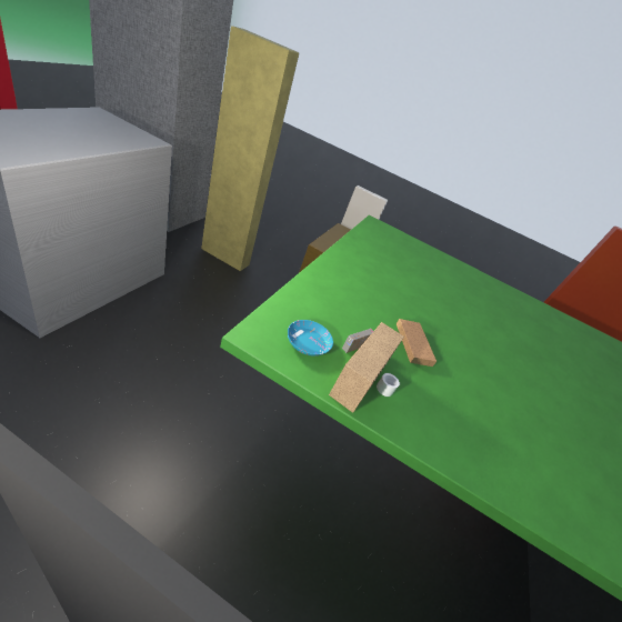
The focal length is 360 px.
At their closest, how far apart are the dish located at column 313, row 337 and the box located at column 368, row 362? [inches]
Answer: 2.0 in.
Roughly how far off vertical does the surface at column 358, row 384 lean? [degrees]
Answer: 0°.
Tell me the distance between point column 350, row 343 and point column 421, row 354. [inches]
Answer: 6.8 in.
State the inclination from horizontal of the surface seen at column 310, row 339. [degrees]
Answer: 0°.
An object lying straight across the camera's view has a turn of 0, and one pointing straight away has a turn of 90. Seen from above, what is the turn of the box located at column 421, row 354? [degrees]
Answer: 86°.
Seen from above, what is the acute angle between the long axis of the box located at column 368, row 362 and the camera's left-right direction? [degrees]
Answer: 57°.
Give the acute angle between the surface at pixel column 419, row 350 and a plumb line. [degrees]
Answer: 90°.
